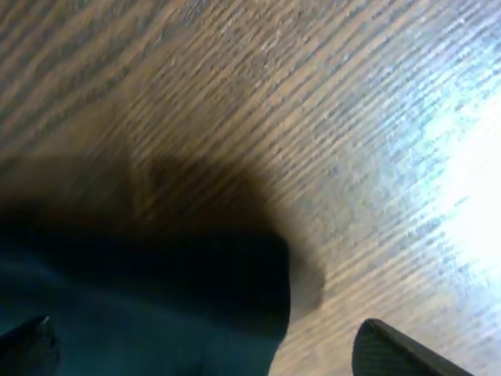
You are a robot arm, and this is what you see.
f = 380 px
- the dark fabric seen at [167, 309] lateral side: left
